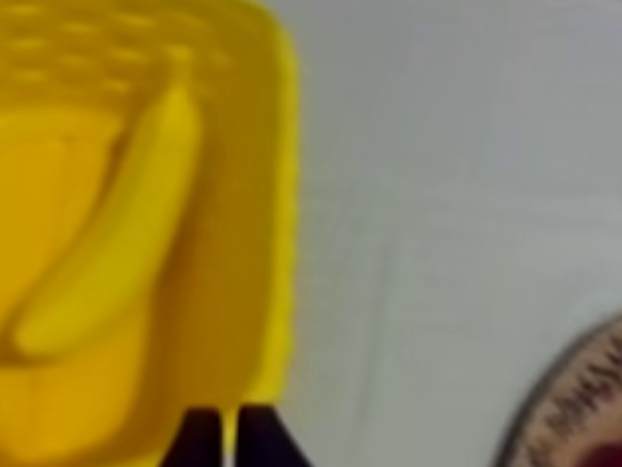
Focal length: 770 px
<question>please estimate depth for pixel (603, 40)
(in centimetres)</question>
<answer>57.0 cm</answer>
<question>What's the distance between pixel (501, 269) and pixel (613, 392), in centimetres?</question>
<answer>9.7 cm</answer>
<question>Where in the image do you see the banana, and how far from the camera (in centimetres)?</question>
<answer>(122, 217), 35.8 cm</answer>
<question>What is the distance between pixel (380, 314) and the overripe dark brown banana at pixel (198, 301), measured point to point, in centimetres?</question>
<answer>Not visible</answer>
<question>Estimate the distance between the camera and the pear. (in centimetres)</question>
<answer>Not in frame</answer>
